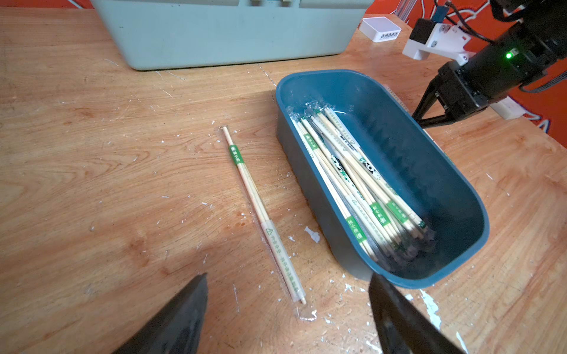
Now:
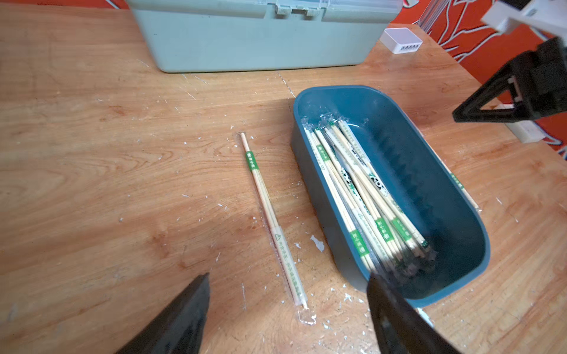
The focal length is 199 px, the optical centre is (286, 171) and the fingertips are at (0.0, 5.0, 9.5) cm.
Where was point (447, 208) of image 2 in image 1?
[441, 186]
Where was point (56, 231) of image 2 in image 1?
[16, 247]
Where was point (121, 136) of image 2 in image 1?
[89, 139]
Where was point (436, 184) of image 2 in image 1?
[428, 164]
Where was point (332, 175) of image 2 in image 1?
[322, 163]
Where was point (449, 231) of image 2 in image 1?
[445, 209]
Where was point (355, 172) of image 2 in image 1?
[346, 158]
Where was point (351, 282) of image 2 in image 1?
[351, 271]
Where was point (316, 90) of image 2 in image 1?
[297, 76]
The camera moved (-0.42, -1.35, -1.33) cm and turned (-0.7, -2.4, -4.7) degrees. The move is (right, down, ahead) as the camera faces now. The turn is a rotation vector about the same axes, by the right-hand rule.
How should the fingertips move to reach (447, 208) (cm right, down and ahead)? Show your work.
Same point in image 1: (441, 186)
Lens distortion: small, but non-square pixels can throw off triangulation
Depth by eye: about 24.1 cm
Right of the camera: about 19.6 cm
Down from the camera: about 4.2 cm
From the fingertips = (right, down, depth) - fingertips = (19.6, 4.2, 24.1) - (0.0, 5.0, 9.5) = (19.6, -0.8, 14.6) cm
Would closing now pinch that exact spot? no
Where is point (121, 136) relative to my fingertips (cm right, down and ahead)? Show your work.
Same point in image 1: (89, 139)
Lens distortion: small
With the camera's turn undone = (89, 139) rotated by (0.7, 2.4, 4.7) degrees = (108, 123)
Parallax in x = 108 - 121 = -13 px
Pixels from centre = 108 - 286 = -178 px
Depth = (focal length * move right - pixels from centre * move ahead) / parallax = (199 * (-0.42) - (-178) * (-1.33)) / (-13) = (-83.58 - 236.74) / (-13) = -320.32 / (-13) = 24.6 cm
Right of the camera: about -20.5 cm
Down from the camera: about -4.1 cm
From the fingertips = (right, down, depth) - fingertips = (-20.5, -4.1, 24.6) - (0.0, 5.0, 9.5) = (-20.5, -9.1, 15.1) cm
Would closing now pinch that exact spot? no
